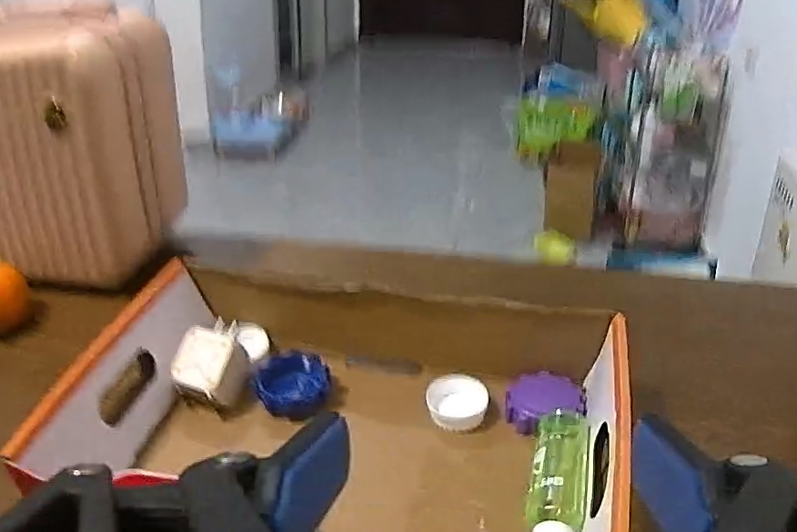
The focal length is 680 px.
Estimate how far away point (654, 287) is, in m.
0.620
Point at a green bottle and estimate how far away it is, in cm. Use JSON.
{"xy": [559, 462], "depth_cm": 38.4}
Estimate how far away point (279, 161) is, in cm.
282.9
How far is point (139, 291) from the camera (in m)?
0.570
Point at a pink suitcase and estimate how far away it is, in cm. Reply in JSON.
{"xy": [34, 129], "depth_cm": 47.0}
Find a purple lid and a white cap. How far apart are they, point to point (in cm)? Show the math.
Purple lid: at (534, 396), depth ≈ 45.3 cm
White cap: at (458, 400), depth ≈ 45.3 cm
Offset in the image plane ≈ 5.2 cm
Depth offset = 45.3 - 45.3 = 0.0 cm
Total distance = √(offset in the image plane² + depth offset²) = √(5.2² + 0.0²) = 5.2 cm
